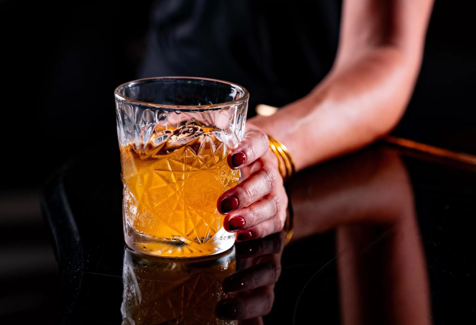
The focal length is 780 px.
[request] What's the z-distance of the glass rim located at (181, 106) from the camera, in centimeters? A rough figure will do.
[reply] 47 cm
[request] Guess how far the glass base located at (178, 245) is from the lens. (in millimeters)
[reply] 499 mm
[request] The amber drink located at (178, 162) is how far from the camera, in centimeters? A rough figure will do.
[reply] 49 cm
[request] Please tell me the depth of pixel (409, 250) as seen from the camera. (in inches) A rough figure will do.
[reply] 21 in
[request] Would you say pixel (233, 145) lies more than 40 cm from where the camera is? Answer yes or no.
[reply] yes
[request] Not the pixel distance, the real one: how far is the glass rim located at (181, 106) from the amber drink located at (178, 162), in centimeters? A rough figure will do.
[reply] 4 cm
